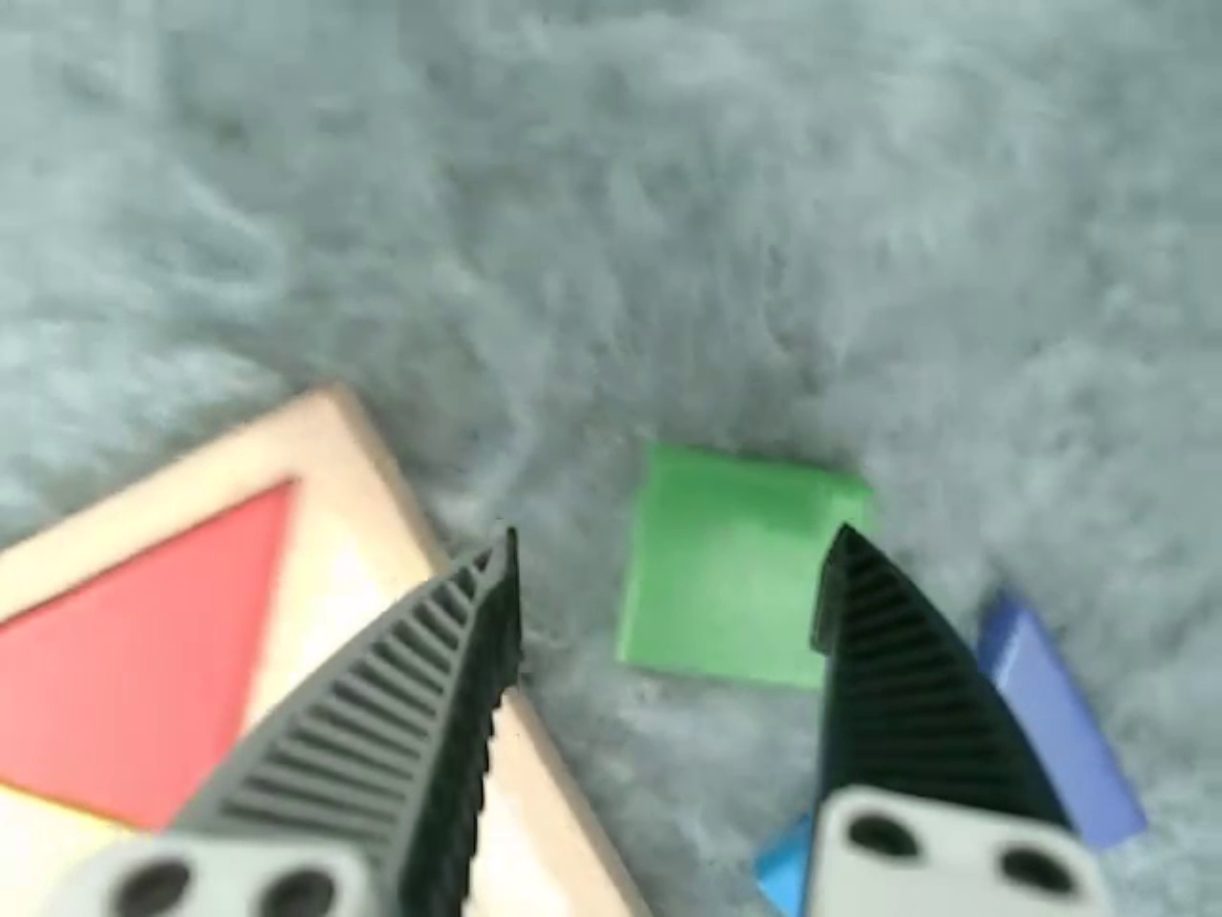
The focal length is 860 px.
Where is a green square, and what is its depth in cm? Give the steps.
Pixel: (732, 533)
Edges: (728, 676), (761, 463)
Size in the image = √((761 - 728)² + (676 - 463)²) = 216 px
Actual size ≈ 3.7 cm
Distance from the camera = focal length × actual size / size in the image = 860 × 3.7 / 216 = 14.7 cm
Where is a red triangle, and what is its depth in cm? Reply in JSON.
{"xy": [125, 673], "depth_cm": 14.4}
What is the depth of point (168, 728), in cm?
14.6
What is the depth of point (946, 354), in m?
0.133
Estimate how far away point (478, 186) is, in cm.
12.9
